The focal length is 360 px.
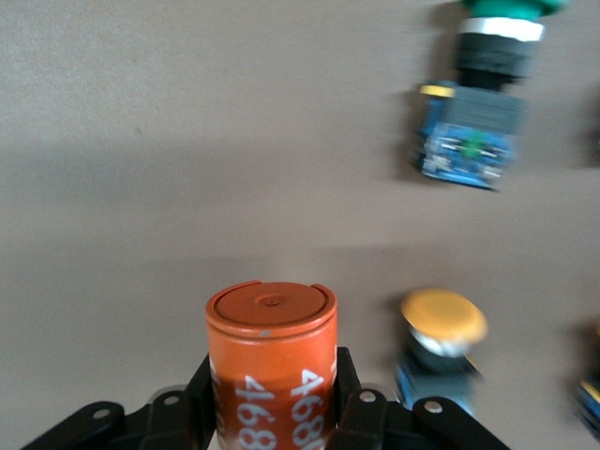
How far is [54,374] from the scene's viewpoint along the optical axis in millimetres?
222

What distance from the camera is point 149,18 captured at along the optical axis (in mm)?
162

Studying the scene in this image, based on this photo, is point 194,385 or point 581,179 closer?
point 194,385

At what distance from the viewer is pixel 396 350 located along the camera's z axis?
0.220 m

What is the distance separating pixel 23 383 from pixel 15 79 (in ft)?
0.590

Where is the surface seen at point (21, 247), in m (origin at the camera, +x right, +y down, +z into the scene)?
(-0.153, 0.010, 0.196)

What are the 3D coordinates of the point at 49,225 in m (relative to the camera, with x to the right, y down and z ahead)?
(-0.135, -0.002, 0.192)

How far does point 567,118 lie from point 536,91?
0.070 feet

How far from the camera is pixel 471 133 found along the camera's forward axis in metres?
0.153

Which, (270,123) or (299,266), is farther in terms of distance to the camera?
(299,266)

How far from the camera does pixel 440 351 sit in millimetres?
187

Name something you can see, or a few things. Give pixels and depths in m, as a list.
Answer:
- orange cylinder [273, 360]: 0.109 m

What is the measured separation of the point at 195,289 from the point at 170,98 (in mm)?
101

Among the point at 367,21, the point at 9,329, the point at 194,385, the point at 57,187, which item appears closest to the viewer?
the point at 194,385

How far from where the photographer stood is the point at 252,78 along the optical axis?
17.0 cm

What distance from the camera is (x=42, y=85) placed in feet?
0.559

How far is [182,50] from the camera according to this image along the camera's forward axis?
16.6 centimetres

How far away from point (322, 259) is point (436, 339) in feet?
0.234
